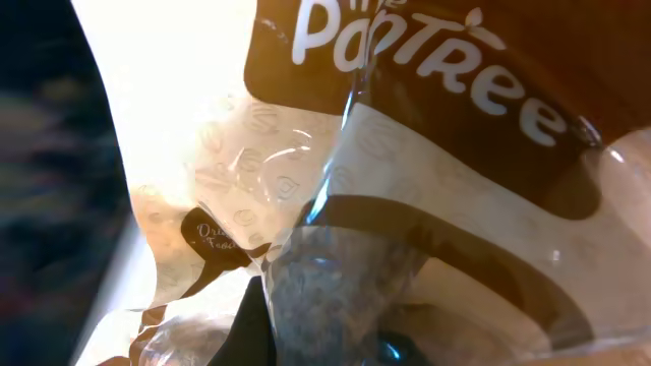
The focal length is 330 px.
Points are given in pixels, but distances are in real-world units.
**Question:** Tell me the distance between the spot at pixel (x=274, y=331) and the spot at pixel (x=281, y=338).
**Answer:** 0.2 cm

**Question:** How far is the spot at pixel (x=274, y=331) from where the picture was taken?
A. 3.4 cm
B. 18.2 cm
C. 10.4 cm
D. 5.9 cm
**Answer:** D. 5.9 cm

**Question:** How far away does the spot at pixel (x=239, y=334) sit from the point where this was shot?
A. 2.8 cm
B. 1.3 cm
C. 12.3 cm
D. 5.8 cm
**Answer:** D. 5.8 cm

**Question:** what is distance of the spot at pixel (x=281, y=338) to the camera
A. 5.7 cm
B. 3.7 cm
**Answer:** A. 5.7 cm

